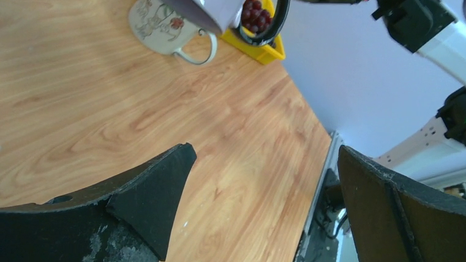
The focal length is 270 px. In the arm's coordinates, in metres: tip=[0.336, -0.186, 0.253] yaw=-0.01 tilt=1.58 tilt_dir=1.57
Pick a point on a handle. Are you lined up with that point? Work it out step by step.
Handle: at (179, 52)
Spot straight below the gripper: (99, 236)
Error right in the picture: about 0.008 m
Error up in the picture: about 0.308 m
Picture right, in the arm's axes = (cos(yaw), sin(yaw)) = (cos(-0.01), sin(-0.01)) = (1.000, -0.010)
Picture up, in the arm's axes = (-sin(yaw), cos(yaw)) = (0.010, 1.000)
Move = error right * picture right + error up * picture up = 0.008 * (1.000, -0.010) + 0.308 * (0.010, 1.000) = (0.011, 0.308) m
Goal = tip + move = (0.336, -0.186) + (0.011, 0.308) = (0.347, 0.122) m
Distance to move = sqrt(0.011^2 + 0.308^2) = 0.308 m
Lined up (within 0.02 m)? 0.308 >= 0.02, so no
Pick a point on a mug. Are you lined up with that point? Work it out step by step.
Mug: at (163, 30)
Spot straight below the gripper: (99, 236)
Error right in the picture: about -0.037 m (as if seen from straight overhead; perspective puts the point's pixel right of the landing spot)
Error up in the picture: about 0.292 m
Picture right, in the arm's axes = (cos(yaw), sin(yaw)) = (cos(-0.01), sin(-0.01)) = (1.000, -0.010)
Picture up, in the arm's axes = (-sin(yaw), cos(yaw)) = (0.010, 1.000)
Move = error right * picture right + error up * picture up = -0.037 * (1.000, -0.010) + 0.292 * (0.010, 1.000) = (-0.034, 0.292) m
Goal = tip + move = (0.336, -0.186) + (-0.034, 0.292) = (0.302, 0.106) m
Distance to move = sqrt((-0.034)^2 + 0.292^2) = 0.294 m
Lined up (within 0.02 m)? 0.294 >= 0.02, so no
